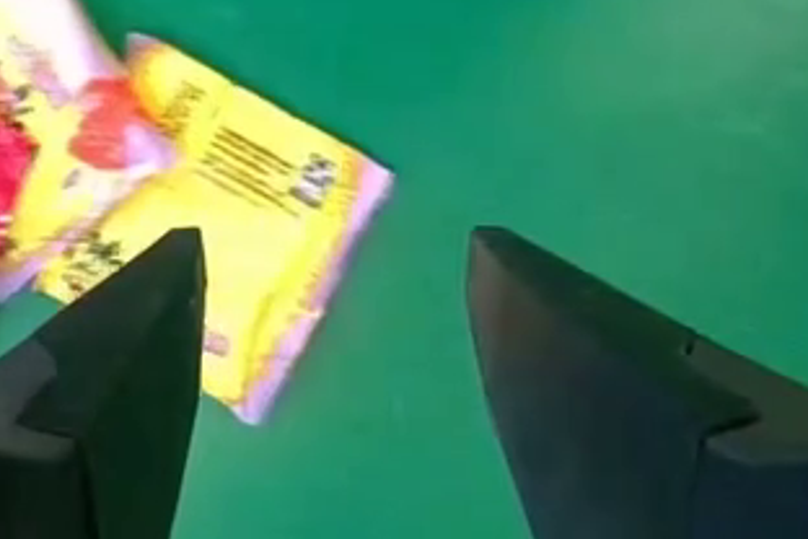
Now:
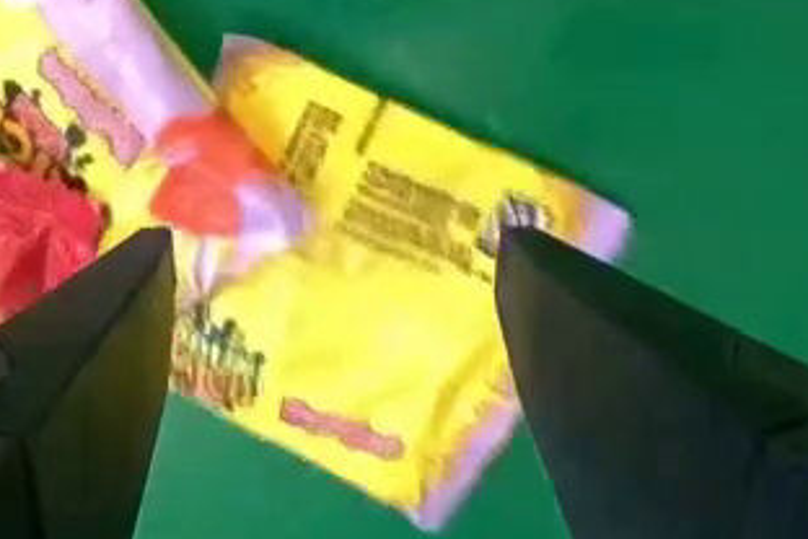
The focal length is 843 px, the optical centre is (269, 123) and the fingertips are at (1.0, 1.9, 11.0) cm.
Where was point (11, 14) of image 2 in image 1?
out of view
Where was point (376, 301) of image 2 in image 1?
[218, 227]
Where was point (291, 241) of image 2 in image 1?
[161, 175]
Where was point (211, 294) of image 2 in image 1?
[102, 216]
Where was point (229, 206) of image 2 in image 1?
[122, 149]
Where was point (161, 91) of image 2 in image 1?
[86, 67]
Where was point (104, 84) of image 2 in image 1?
[47, 59]
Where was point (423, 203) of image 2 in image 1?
[255, 156]
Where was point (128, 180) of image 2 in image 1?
[54, 126]
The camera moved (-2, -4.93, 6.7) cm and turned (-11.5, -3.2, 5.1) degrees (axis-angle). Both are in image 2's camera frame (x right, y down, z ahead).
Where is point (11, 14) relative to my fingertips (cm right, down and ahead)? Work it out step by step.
Same point in image 1: out of view, so can't triangulate
Estimated depth ~ 15.4 cm
Right of the camera = (x - centre x) * depth / focal length = (11 - 269) * 15.4 / 843 = -4.7 cm
Down from the camera = (y - centre y) * depth / focal length = (14 - 123) * 15.4 / 843 = -2.0 cm
Offset = (right, down, depth) - fingertips = (-4.7, -2.0, 15.4) - (1.0, 1.9, 11.0) = (-5.7, -3.9, 4.4) cm
Would the fingertips close on that exact spot? no
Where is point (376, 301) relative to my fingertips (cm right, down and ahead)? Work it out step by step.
Same point in image 1: (218, 227)
Lens distortion: small
With the camera's turn undone = (218, 227) rotated by (11.5, 3.2, -5.1) degrees = (267, 59)
Disparity in y = 59 - 301 = -242 px
Pixels from centre = 59 - 123 = -64 px
Depth = (focal length * move down - pixels from centre * move ahead) / disparity = (843 * (-4.93) - (-64) * 6.7) / (-242) = (-4155.99 - (-428.8)) / (-242) = -3727.19 / (-242) = 15.4 cm
Right of the camera = (x - centre x) * depth / focal length = (376 - 269) * 15.4 / 843 = 2.0 cm
Down from the camera = (y - centre y) * depth / focal length = (301 - 123) * 15.4 / 843 = 3.3 cm
Offset = (right, down, depth) - fingertips = (2.0, 3.3, 15.4) - (1.0, 1.9, 11.0) = (1.0, 1.4, 4.4) cm
Would the fingertips close on that exact spot? no
